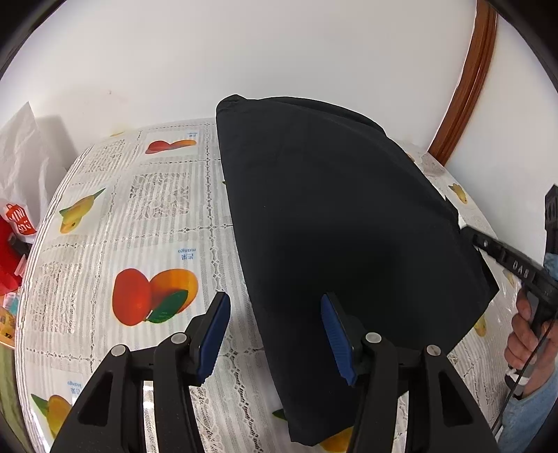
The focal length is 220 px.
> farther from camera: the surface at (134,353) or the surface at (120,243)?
The surface at (120,243).
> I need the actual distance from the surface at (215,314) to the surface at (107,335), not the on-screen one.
4.8 inches.
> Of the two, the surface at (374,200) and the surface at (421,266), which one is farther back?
The surface at (374,200).
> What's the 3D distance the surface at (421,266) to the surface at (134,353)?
7.6 inches.
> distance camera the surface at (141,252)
6.8 inches.
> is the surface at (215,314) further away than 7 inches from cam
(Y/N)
N.
